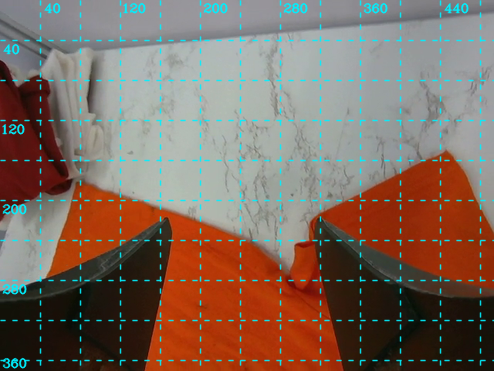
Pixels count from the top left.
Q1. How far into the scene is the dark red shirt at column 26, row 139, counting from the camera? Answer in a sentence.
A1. The image puts the dark red shirt at column 26, row 139 at a depth of 400mm.

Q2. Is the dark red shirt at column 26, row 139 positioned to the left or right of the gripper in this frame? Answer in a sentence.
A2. For alignment with the dark red shirt at column 26, row 139, the direction of travel is left.

